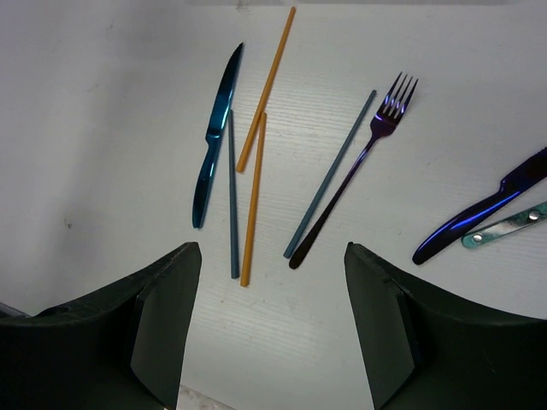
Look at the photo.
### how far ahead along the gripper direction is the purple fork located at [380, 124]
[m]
0.188 metres.

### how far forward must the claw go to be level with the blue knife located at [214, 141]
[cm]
22.0 centimetres.

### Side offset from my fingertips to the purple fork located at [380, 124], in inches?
4.1 inches to the right.

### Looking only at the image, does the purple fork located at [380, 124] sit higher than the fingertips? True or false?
True.

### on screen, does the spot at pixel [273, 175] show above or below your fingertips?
Above.

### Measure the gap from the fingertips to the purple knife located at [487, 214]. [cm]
23.2 centimetres.

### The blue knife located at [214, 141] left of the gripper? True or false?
True.

